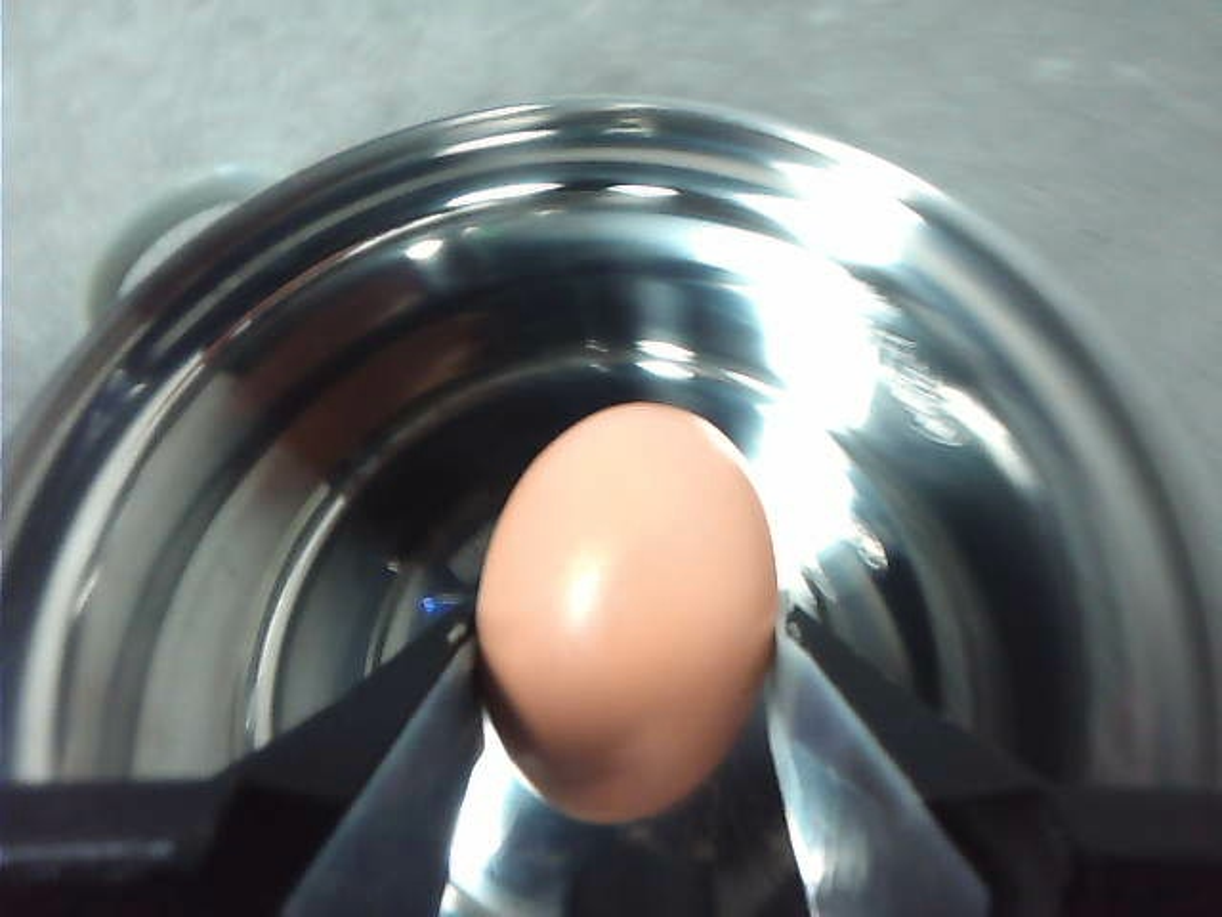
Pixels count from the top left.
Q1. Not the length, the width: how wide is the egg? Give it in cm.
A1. About 4.0 cm.

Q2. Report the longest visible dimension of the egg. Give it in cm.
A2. About 5.6 cm.

